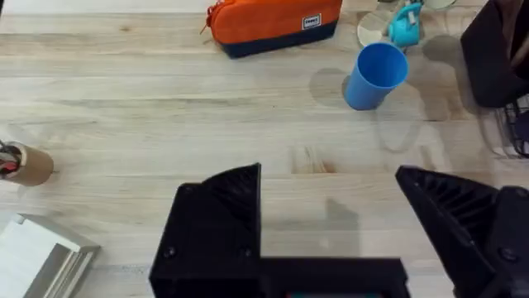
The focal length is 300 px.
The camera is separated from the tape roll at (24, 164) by 18 inches.
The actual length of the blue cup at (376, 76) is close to 5 inches.
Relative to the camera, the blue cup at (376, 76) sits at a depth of 20 inches.
